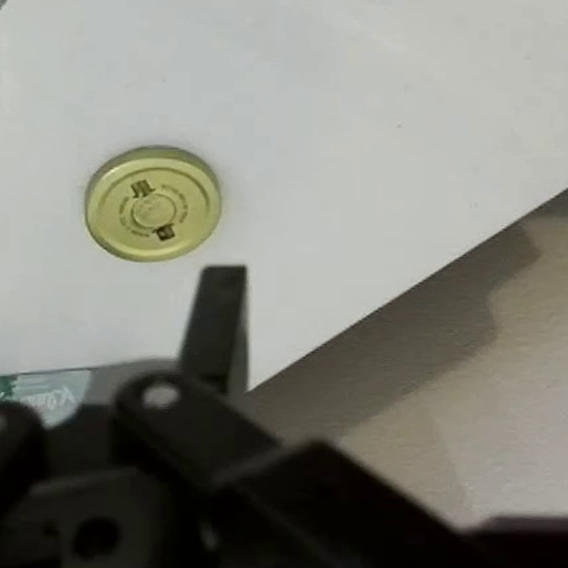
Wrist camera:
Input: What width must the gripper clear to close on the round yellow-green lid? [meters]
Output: approx. 0.064 m
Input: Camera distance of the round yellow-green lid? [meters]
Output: approx. 0.474 m
